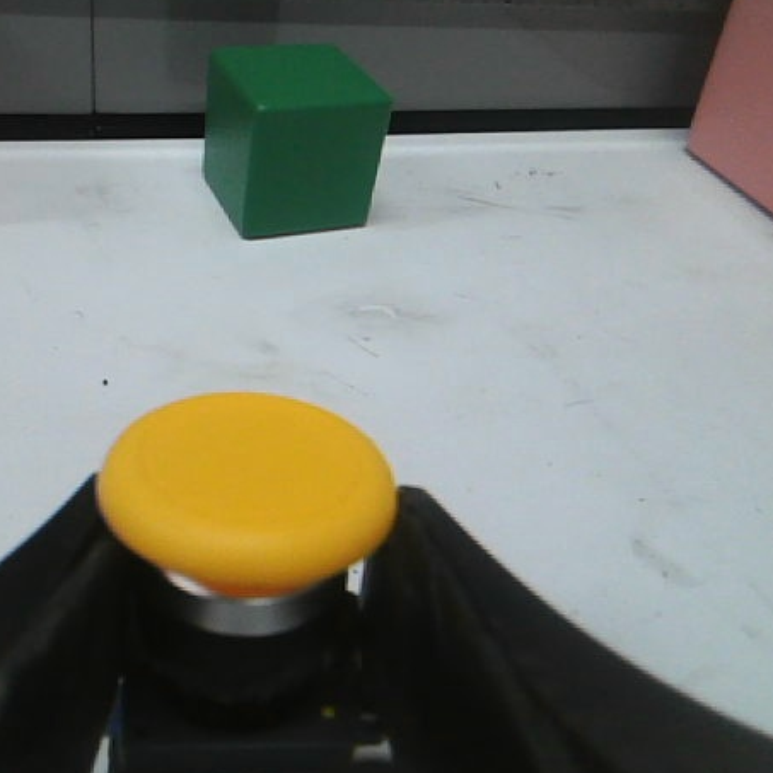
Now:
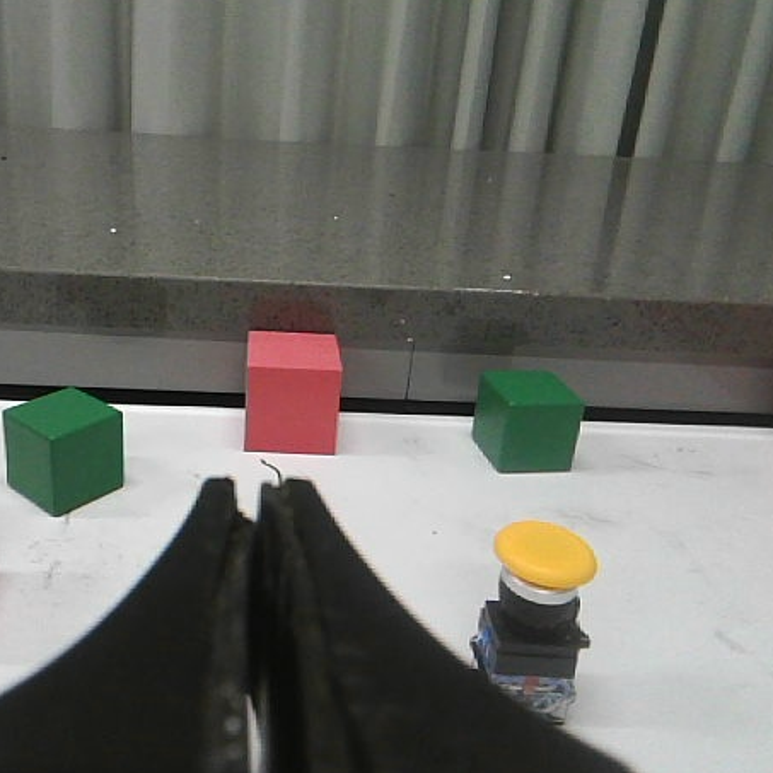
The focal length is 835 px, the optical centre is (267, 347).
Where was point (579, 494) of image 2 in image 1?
[381, 267]
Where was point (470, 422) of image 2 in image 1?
[200, 148]
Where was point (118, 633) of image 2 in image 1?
on the gripper
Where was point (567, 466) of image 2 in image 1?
[361, 217]
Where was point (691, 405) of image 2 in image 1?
[548, 99]
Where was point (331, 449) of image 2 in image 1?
out of view
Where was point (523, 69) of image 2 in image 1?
out of view
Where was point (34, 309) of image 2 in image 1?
out of view
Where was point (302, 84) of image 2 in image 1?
out of view
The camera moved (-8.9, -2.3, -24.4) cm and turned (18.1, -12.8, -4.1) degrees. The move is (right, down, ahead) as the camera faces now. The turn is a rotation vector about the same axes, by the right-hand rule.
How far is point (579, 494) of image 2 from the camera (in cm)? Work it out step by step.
Match in image 1: (381, 267)
Lens distortion: small
With the camera's turn undone = (381, 267) rotated by (-18.1, 12.8, 4.1) degrees = (583, 555)
Shift in y = 555 - 494 = 61 px
Pixels from centre = 555 - 347 = 208 px
Depth = (focal length × move down - pixels from centre × move ahead) / shift = (835 × (-2.3) - 208 × (-24.4)) / 61 = (-1920.5 - (-5075.2)) / 61 = 3154.7 / 61 = 51.7 cm
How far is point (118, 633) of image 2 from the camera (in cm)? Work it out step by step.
Match in image 1: it moves with the camera, so can't triangulate
Estimated depth ≈ 7.6 cm
